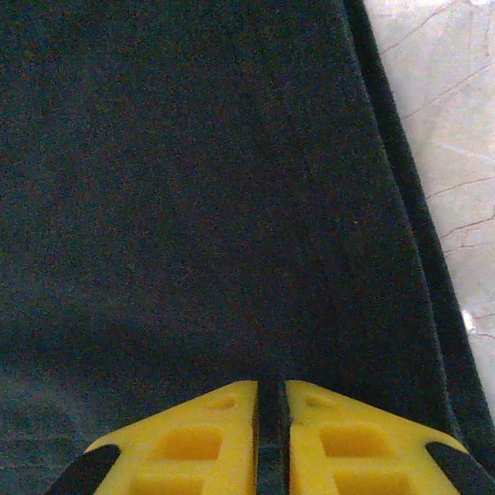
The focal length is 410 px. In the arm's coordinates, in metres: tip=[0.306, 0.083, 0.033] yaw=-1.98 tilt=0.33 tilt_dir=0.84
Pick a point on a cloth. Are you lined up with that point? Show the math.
Cloth: at (184, 211)
Going straight down, the gripper lands at: (283, 371)
Offset right in the picture ≈ -0.026 m
Offset up in the picture ≈ 0.039 m
Picture right, in the arm's axes = (cos(yaw), sin(yaw)) = (cos(-1.98), sin(-1.98)) = (-0.398, -0.917)
Picture up, in the arm's axes = (-sin(yaw), cos(yaw)) = (0.917, -0.398)
Move = offset right × picture right + offset up × picture up = -0.026 × (-0.398, -0.917) + 0.039 × (0.917, -0.398) = (0.046, 0.008) m
Target = tip + move = (0.306, 0.083) + (0.046, 0.008) = (0.352, 0.091) m
Length of the move = √(0.046² + 0.008²) = 0.047 m
Lined up (within 0.02 m)? 0.047 ≥ 0.02, so no
